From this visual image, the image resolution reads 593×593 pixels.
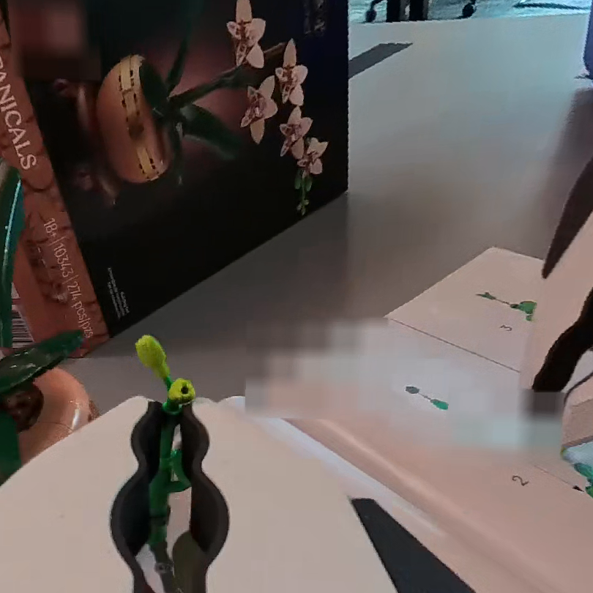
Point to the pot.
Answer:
(60, 415)

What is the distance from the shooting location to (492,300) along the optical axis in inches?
14.37

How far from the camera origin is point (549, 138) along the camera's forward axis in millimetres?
550

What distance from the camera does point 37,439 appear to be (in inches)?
7.36

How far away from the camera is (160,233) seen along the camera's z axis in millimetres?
381

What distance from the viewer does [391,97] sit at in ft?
2.280

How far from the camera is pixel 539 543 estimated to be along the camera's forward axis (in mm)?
222

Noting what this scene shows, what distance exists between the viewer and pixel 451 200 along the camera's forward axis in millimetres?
480

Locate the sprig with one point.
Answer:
(164, 472)
